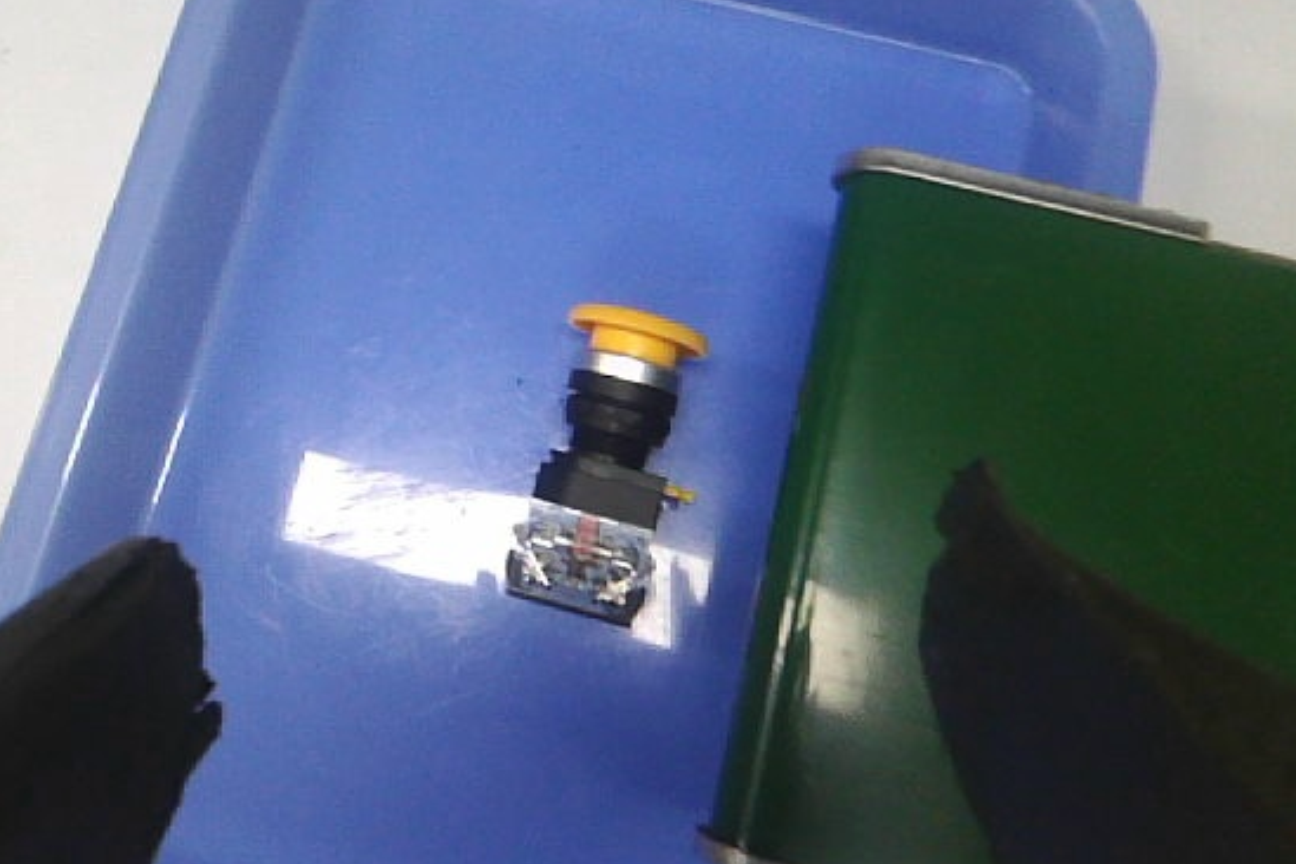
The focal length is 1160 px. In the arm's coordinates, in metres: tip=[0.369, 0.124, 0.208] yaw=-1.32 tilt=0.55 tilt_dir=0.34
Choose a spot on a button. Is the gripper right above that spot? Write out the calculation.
Button: pixel (612, 461)
Where the gripper would land: (574, 613)
Error right in the picture ≈ 0.008 m
Error up in the picture ≈ 0.037 m
Picture right, in the arm's axes = (cos(yaw), sin(yaw)) = (cos(-1.32), sin(-1.32)) = (0.248, -0.969)
Picture up, in the arm's axes = (-sin(yaw), cos(yaw)) = (0.969, 0.248)
Move = error right · picture right + error up · picture up = 0.008 · (0.248, -0.969) + 0.037 · (0.969, 0.248) = (0.038, 0.001) m
New position = tip + move = (0.369, 0.124) + (0.038, 0.001) = (0.407, 0.125) m
Length of the move = √(0.038² + 0.001²) = 0.038 m
Lined up (within 0.02 m)? 0.038 ≥ 0.02, so no
